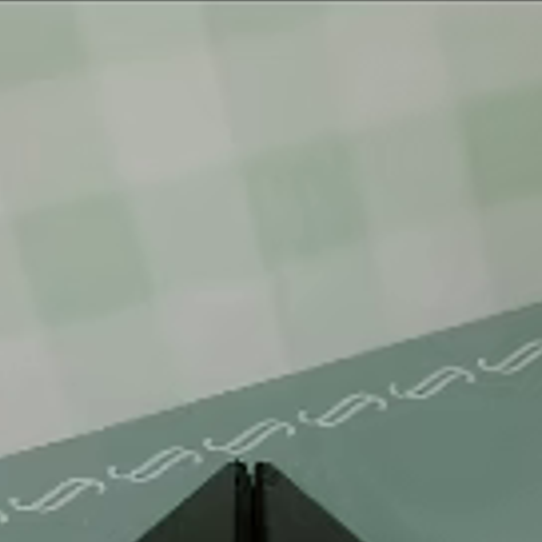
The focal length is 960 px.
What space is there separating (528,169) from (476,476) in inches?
4.51

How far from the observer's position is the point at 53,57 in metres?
0.31

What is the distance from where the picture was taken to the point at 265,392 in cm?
33.7

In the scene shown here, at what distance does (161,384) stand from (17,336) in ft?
0.17

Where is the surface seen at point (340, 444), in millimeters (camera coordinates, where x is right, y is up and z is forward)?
(25, -63, 344)

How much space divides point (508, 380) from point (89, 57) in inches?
7.37

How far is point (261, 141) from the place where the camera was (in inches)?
12.93

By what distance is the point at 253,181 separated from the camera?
0.33 metres

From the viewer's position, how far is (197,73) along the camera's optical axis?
32.2 centimetres

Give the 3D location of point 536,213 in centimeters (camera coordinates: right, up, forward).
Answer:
(9.6, 2.1, 35.0)

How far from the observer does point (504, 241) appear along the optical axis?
1.145ft

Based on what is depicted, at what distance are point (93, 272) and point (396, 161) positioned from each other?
0.365ft

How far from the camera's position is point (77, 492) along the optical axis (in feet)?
1.07

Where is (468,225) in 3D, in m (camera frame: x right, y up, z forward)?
(0.071, 0.016, 0.346)

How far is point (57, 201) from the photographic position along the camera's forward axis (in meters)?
0.32

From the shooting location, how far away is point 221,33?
12.70 inches

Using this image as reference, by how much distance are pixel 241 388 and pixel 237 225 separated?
0.188 feet

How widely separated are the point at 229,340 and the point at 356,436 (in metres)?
0.06
